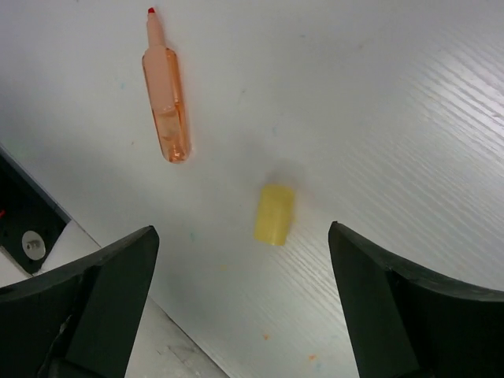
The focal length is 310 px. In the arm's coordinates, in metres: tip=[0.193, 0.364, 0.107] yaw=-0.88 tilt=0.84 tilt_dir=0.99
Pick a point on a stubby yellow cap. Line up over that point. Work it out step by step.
Stubby yellow cap: at (275, 214)
Spot straight below the gripper: (276, 212)
Offset right in the picture ≈ -0.001 m
Offset up in the picture ≈ -0.002 m
Picture right, in the arm's axes = (cos(yaw), sin(yaw)) = (cos(-0.88), sin(-0.88)) = (0.637, -0.771)
Picture up, in the arm's axes = (-sin(yaw), cos(yaw)) = (0.771, 0.637)
Move = offset right · picture right + offset up · picture up = -0.001 · (0.637, -0.771) + (-0.002) · (0.771, 0.637) = (-0.002, -0.001) m
Target = tip + move = (0.193, 0.364) + (-0.002, -0.001) = (0.191, 0.363) m
Distance to move = √((-0.002)² + (-0.001)²) = 0.002 m
Lined up to begin with (within 0.02 m)? 0.002 < 0.02, so yes
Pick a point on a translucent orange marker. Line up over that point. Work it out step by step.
Translucent orange marker: at (166, 114)
Spot straight below the gripper: (276, 212)
Offset right in the picture ≈ -0.084 m
Offset up in the picture ≈ 0.069 m
Picture right, in the arm's axes = (cos(yaw), sin(yaw)) = (cos(-0.88), sin(-0.88)) = (0.637, -0.771)
Picture up, in the arm's axes = (-sin(yaw), cos(yaw)) = (0.771, 0.637)
Move = offset right · picture right + offset up · picture up = -0.084 · (0.637, -0.771) + 0.069 · (0.771, 0.637) = (0.000, 0.109) m
Target = tip + move = (0.193, 0.364) + (0.000, 0.109) = (0.193, 0.473) m
Distance to move = √(0.000² + 0.109²) = 0.109 m
Lined up to begin with (within 0.02 m)? 0.109 ≥ 0.02, so no
